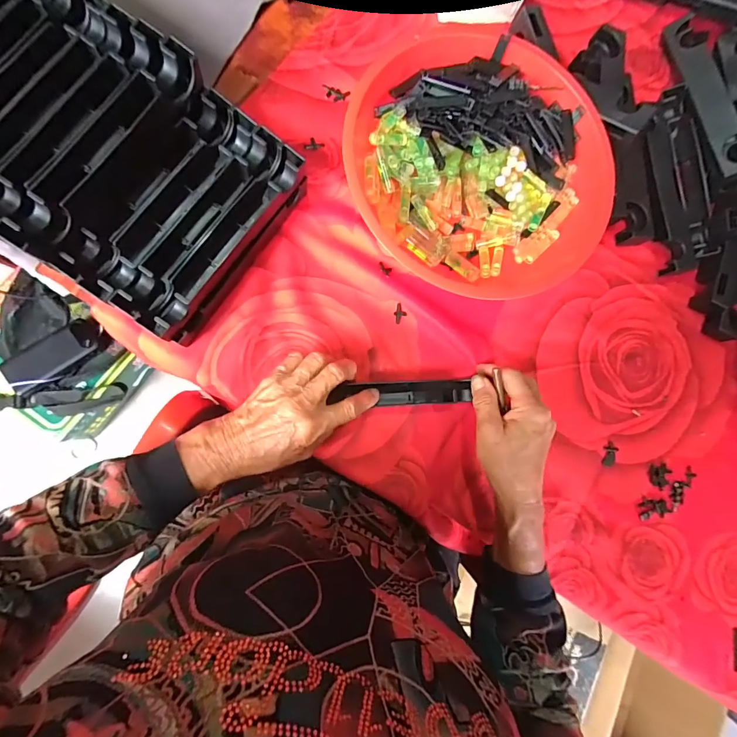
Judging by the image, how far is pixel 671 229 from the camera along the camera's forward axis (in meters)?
0.43

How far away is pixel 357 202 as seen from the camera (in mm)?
330

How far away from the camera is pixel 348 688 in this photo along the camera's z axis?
0.19 metres

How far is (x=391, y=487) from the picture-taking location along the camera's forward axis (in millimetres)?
386

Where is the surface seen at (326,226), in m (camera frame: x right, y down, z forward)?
(-0.042, -0.143, 0.395)

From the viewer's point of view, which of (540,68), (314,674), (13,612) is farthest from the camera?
(540,68)

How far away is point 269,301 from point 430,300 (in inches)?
6.39

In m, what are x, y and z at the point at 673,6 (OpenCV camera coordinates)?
(0.366, -0.435, 0.472)

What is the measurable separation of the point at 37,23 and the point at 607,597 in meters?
0.72

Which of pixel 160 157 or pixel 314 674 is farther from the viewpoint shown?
pixel 160 157

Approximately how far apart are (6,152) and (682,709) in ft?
4.35

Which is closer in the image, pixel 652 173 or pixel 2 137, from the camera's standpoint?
pixel 2 137

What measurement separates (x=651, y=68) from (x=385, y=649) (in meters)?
0.67

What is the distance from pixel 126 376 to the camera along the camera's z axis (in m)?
0.79

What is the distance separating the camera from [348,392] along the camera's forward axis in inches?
13.65

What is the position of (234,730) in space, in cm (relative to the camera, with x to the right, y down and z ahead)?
(-5.4, 14.5, 15.7)

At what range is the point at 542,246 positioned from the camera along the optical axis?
393 millimetres

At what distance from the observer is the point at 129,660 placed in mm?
184

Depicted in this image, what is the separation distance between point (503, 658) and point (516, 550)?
3.66 inches

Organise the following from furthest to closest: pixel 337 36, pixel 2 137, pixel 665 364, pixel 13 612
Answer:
pixel 665 364 > pixel 337 36 > pixel 2 137 > pixel 13 612

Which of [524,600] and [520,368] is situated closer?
[524,600]

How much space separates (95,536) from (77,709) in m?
0.13

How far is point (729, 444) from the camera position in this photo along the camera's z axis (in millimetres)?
458
